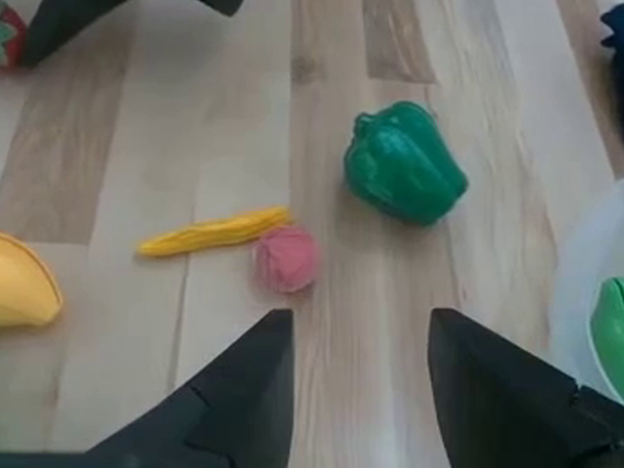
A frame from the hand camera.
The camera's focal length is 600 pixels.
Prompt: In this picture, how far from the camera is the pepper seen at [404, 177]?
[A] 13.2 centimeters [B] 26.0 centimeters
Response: B

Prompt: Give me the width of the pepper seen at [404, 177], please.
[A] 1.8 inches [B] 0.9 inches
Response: A

